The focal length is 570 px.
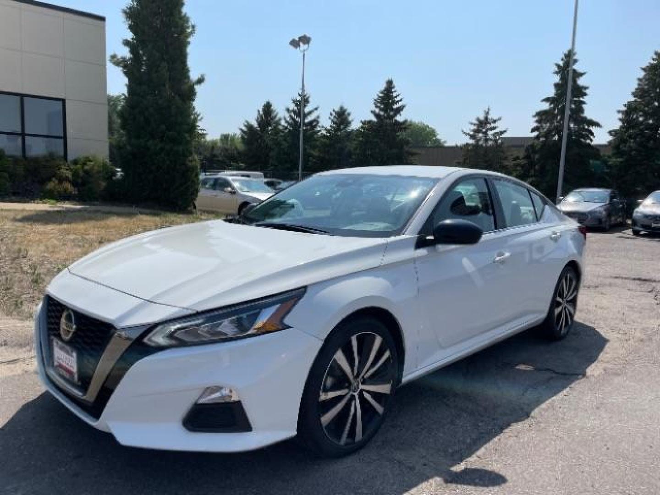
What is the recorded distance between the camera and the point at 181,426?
2604 millimetres

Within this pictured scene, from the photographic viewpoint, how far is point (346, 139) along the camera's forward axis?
160ft

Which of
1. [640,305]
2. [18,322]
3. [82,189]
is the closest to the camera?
[18,322]

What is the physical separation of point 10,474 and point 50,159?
1570 cm

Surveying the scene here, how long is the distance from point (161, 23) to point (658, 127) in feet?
85.5

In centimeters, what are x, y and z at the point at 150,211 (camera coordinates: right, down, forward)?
(-466, -93, 1470)

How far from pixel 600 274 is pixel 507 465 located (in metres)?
7.17

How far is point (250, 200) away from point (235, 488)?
15127 millimetres

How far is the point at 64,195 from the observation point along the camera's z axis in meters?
15.9

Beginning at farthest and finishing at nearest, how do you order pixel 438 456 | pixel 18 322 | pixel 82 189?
1. pixel 82 189
2. pixel 18 322
3. pixel 438 456

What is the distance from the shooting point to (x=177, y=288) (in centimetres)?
283

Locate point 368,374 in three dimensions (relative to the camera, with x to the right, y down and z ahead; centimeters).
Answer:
(22, 72, 322)

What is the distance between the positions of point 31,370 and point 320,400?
2.50 m

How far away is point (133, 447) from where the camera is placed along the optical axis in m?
2.69

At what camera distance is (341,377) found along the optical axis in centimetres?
306

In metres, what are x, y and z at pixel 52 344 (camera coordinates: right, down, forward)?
(-1.53, 0.54, 3.12)

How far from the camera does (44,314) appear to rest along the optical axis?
10.8ft

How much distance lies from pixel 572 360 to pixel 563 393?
87 cm

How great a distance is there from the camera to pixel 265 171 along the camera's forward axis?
49.9 m

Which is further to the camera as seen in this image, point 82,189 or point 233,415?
point 82,189

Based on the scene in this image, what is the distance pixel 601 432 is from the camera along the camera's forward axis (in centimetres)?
357

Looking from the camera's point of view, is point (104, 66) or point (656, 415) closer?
point (656, 415)

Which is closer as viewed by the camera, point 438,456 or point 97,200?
point 438,456
